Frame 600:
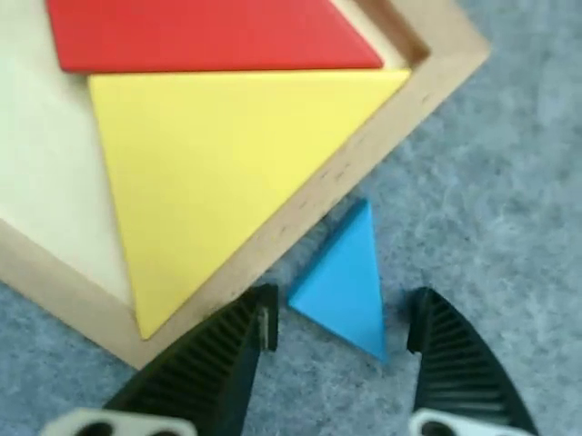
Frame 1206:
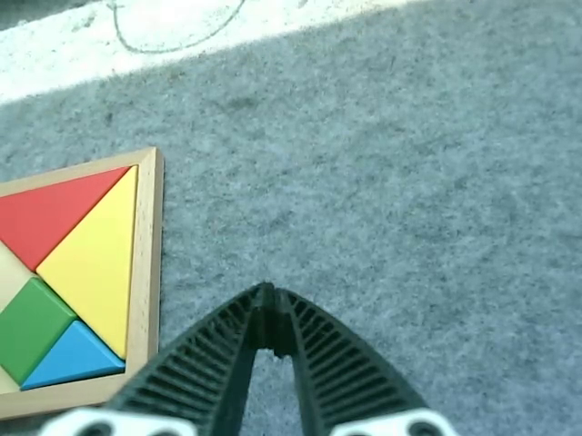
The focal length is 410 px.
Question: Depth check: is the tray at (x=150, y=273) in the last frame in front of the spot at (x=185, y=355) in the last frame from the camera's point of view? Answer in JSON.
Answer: {"answer": false}

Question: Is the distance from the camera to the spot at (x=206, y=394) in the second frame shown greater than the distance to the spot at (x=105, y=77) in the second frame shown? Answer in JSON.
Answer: {"answer": false}

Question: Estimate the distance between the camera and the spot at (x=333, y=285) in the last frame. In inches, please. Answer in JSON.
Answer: {"answer_in": 6.6}

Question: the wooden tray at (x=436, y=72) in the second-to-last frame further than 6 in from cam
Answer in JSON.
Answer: {"answer": false}

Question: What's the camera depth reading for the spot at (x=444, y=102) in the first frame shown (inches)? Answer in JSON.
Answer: {"answer_in": 3.8}

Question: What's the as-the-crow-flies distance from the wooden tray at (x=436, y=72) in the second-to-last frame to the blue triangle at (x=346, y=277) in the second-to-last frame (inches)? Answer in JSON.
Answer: {"answer_in": 2.0}

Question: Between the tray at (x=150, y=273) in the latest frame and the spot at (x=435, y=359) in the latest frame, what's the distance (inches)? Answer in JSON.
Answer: {"answer_in": 4.8}

